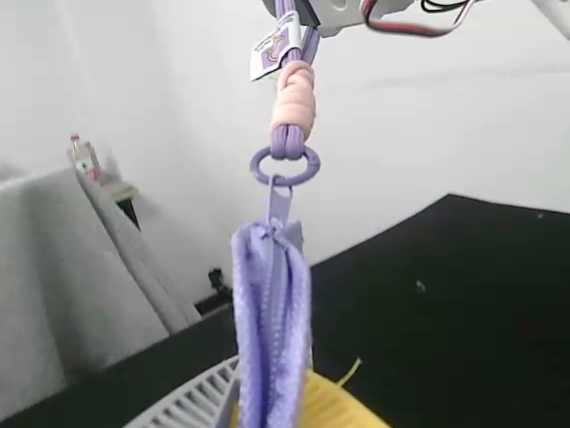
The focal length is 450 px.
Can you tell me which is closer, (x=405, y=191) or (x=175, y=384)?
(x=175, y=384)

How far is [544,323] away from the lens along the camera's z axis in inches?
17.16

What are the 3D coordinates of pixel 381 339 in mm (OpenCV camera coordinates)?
(96, 125, 458)

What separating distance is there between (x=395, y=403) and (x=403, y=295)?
5.84 inches

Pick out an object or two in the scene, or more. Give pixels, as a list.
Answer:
- ring (286, 163)
- zip (270, 311)

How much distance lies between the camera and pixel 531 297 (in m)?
0.471

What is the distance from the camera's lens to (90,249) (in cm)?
64.6

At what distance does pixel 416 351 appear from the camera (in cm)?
43.6

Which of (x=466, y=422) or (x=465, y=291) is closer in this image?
(x=466, y=422)

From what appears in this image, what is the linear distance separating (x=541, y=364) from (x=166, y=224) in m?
1.823

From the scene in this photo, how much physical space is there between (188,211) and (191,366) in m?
1.601

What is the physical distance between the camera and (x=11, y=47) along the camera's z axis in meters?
1.739

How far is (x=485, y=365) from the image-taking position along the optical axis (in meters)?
0.406

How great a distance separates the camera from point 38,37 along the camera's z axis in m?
1.781

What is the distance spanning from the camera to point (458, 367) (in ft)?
1.341

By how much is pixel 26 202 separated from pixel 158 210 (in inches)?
57.10

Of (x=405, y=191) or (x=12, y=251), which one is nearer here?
(x=12, y=251)

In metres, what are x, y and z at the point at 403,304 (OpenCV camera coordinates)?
(0.129, 0.098, 0.499)
